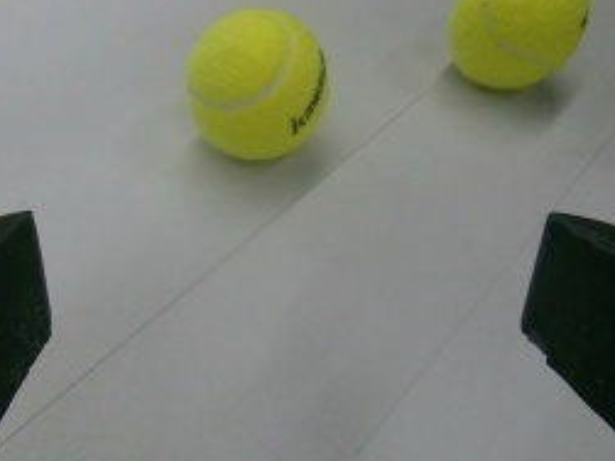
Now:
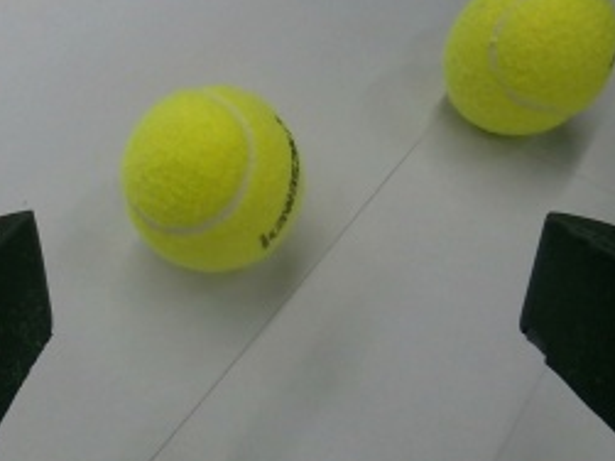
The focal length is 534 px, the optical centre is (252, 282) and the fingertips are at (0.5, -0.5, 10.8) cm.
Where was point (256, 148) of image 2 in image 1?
[295, 45]
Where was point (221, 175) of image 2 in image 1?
[267, 59]
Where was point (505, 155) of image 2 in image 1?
[497, 106]
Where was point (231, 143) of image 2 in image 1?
[276, 38]
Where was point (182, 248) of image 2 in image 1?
[231, 122]
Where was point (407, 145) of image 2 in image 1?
[416, 95]
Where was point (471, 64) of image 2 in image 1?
[469, 21]
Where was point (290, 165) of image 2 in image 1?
[319, 67]
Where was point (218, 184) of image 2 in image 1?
[263, 66]
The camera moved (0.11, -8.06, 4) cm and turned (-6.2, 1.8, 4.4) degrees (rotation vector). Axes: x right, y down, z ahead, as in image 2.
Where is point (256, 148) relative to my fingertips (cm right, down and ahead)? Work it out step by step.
In image 1: (295, 45)
Lens distortion: small
Without the rotation = (295, 45) rotated by (6.2, -1.8, -4.4) degrees = (259, -30)
Shift in y = -30 - 148 = -178 px
Pixels from centre = -30 - 282 = -312 px
Depth = (focal length · move down - pixels from centre · move ahead) / shift = (534 · (-8.06) - (-312) · 4) / (-178) = (-4304.04 - (-1248)) / (-178) = -3056.04 / (-178) = 17.2 cm
Right of the camera = (x - centre x) · depth / focal length = (256 - 252) · 17.2 / 534 = 0.1 cm
Down from the camera = (y - centre y) · depth / focal length = (148 - 282) · 17.2 / 534 = -4.3 cm
Offset = (right, down, depth) - fingertips = (0.1, -4.3, 17.2) - (0.5, -0.5, 10.8) = (-0.4, -3.8, 6.4) cm
Is that point where the fingertips would close? no
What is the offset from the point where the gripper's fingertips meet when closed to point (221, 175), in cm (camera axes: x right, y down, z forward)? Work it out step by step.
In image 1: (267, 59)
Lens distortion: small
Without the rotation = (267, 59) rotated by (6.2, -1.8, -4.4) degrees = (230, -12)
Shift in y = -12 - 175 = -187 px
Pixels from centre = -12 - 282 = -294 px
Depth = (focal length · move down - pixels from centre · move ahead) / shift = (534 · (-8.06) - (-294) · 4) / (-187) = (-4304.04 - (-1176)) / (-187) = -3128.04 / (-187) = 16.7 cm
Right of the camera = (x - centre x) · depth / focal length = (221 - 252) · 16.7 / 534 = -1.0 cm
Down from the camera = (y - centre y) · depth / focal length = (175 - 282) · 16.7 / 534 = -3.3 cm
Offset = (right, down, depth) - fingertips = (-1.0, -3.3, 16.7) - (0.5, -0.5, 10.8) = (-1.5, -2.8, 5.9) cm
Is that point where the fingertips would close? no
